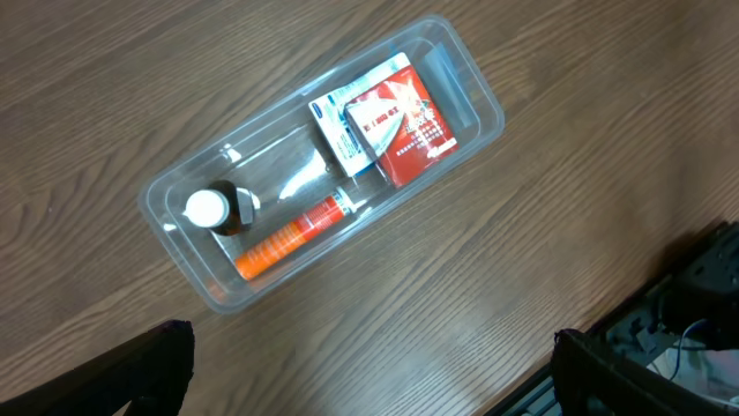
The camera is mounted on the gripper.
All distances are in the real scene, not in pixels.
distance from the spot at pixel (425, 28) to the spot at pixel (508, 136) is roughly 18 centimeters
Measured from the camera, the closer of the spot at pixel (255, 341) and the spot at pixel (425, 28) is the spot at pixel (425, 28).
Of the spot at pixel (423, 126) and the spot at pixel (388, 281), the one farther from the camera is the spot at pixel (388, 281).
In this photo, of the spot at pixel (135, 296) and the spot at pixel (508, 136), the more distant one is the spot at pixel (508, 136).
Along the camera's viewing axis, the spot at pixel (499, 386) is 46 centimeters out.
